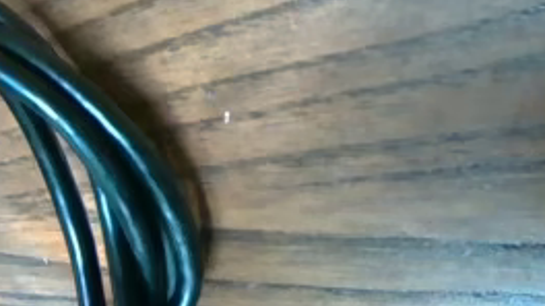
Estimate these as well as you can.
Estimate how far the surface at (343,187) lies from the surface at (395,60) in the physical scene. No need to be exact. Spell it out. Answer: two centimetres
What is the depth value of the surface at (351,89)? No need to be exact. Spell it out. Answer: ten centimetres
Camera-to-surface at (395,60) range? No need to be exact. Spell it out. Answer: nine centimetres
